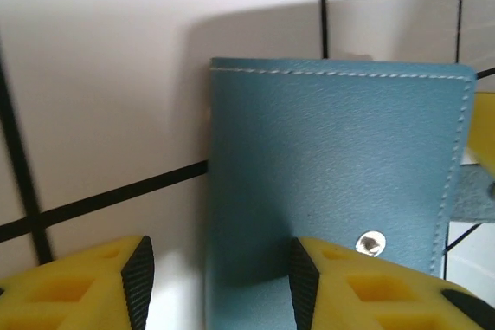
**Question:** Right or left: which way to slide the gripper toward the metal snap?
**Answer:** right

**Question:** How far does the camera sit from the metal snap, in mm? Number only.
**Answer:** 100

